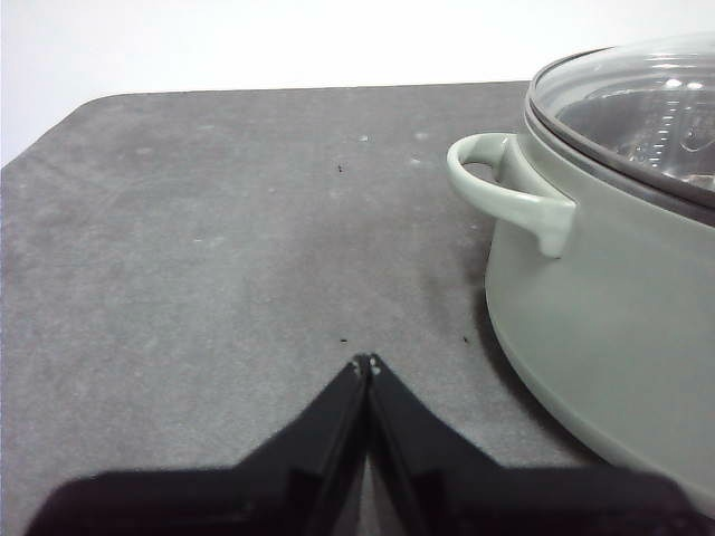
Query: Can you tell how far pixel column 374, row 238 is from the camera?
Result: 0.395 m
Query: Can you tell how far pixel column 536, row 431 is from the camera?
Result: 0.249 m
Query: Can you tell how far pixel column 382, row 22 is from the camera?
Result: 0.693 m
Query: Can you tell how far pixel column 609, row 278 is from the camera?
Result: 0.180 m
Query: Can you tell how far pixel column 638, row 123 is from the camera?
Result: 0.300 m
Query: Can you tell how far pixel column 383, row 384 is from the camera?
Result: 0.111 m
